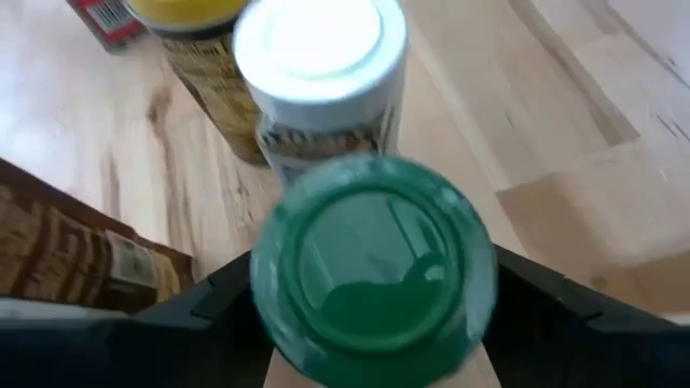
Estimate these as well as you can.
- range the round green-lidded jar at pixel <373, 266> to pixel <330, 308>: 11 millimeters.
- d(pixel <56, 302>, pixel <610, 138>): 257 millimeters.
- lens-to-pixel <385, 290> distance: 64 millimeters.
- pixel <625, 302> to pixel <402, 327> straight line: 149 millimeters.
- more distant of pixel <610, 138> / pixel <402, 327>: Pixel <610, 138>.
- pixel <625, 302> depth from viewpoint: 155 millimeters.
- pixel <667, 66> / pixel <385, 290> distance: 247 millimeters.
